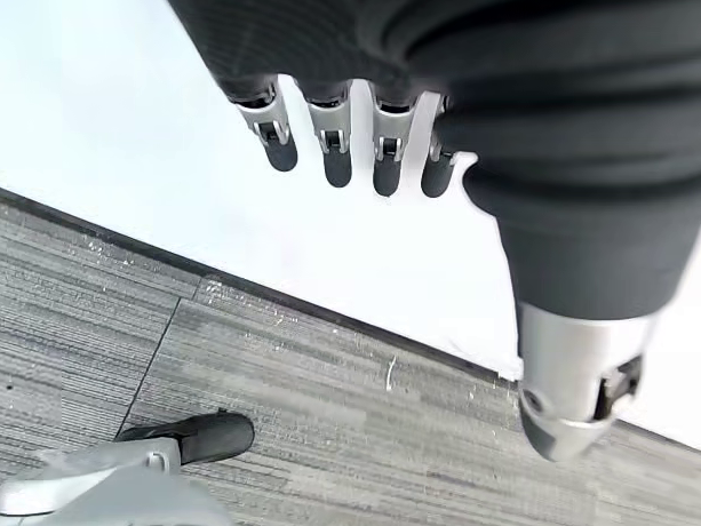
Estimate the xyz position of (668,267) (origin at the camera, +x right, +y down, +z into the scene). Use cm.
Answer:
(5.5, 0.1, 6.1)

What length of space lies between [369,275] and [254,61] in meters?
0.327

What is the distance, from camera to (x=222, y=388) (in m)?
0.548

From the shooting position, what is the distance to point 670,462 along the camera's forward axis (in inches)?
32.33

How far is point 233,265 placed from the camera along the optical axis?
1.781 feet

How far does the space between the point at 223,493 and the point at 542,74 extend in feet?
2.075

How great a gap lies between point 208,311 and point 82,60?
40.9 cm

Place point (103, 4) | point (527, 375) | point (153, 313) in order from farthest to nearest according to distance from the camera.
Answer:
point (153, 313), point (103, 4), point (527, 375)

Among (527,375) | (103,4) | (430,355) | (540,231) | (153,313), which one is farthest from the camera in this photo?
(430,355)

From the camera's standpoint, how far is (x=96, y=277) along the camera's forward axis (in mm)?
526

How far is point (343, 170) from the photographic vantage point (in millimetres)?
171

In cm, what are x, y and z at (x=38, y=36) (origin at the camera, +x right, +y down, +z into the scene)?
(-16.2, -11.8, 19.6)

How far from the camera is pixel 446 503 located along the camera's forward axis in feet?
2.041

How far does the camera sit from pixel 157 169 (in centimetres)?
30.9

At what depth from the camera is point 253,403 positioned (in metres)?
0.556

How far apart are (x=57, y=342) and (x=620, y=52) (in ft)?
2.089

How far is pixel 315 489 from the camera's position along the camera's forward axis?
559 millimetres

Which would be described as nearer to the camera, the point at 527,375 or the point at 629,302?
the point at 629,302

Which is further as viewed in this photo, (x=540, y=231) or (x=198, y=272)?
(x=198, y=272)

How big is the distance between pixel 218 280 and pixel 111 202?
19.3 cm

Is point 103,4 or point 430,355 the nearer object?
point 103,4

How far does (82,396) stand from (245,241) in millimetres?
324

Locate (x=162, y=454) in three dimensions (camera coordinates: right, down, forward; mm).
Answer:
(-214, 220, 410)
